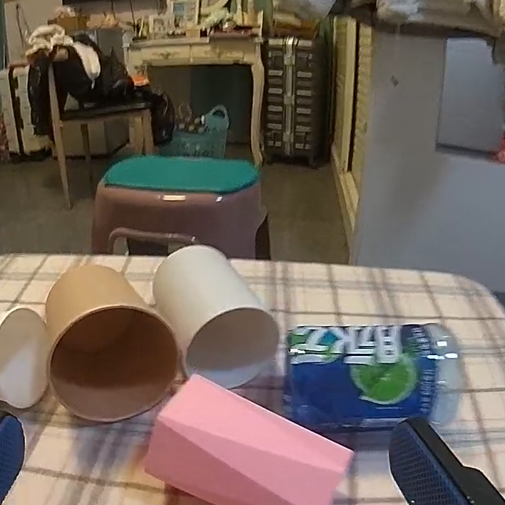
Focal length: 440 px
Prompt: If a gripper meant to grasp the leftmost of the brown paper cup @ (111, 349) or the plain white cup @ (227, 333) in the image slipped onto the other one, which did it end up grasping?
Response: the plain white cup

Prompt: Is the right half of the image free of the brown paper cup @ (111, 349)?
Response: yes

